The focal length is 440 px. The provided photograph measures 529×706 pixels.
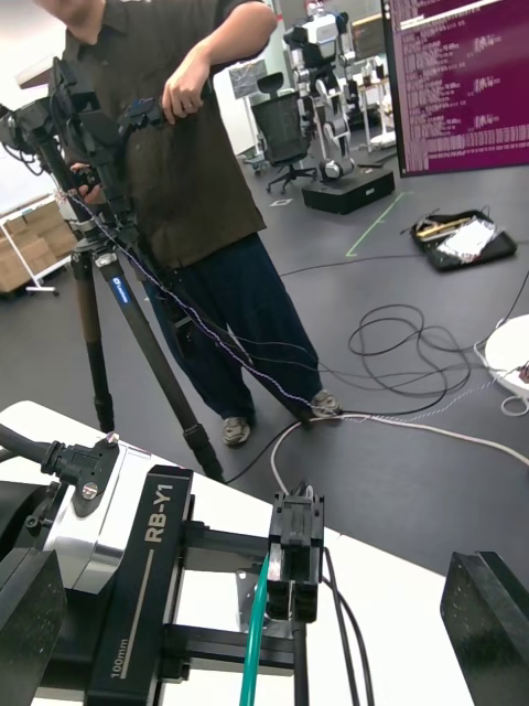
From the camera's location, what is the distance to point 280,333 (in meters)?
1.515

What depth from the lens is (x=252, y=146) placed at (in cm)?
474.0

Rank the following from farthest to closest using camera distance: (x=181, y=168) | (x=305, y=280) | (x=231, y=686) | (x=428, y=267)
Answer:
(x=305, y=280), (x=428, y=267), (x=181, y=168), (x=231, y=686)

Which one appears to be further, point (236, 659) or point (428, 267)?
point (428, 267)

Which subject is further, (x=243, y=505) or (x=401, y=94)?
(x=401, y=94)

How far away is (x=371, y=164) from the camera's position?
3834 millimetres

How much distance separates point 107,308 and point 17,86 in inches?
128.02

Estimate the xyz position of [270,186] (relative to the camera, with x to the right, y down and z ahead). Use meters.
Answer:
(0.133, -1.817, 4.700)

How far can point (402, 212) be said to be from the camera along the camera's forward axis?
10.448 ft

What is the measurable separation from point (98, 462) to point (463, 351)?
1802mm

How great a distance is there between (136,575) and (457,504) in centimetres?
117.4

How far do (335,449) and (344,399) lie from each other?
0.261 metres

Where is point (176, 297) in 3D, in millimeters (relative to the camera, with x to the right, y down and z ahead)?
(-171, -120, 914)

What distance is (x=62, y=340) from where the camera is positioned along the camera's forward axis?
3385 millimetres

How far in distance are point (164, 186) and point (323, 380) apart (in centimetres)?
100.4

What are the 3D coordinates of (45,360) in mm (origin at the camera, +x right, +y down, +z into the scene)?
(-1572, 44, 3190)

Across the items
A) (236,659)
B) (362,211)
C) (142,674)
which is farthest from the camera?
(362,211)

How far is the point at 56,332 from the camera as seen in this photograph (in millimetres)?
3558

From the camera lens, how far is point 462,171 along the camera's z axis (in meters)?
1.443

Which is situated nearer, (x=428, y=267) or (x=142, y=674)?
(x=142, y=674)

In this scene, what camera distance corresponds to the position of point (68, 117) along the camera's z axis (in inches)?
29.67

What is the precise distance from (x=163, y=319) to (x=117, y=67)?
69.2 centimetres

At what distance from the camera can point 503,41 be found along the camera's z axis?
1187 mm
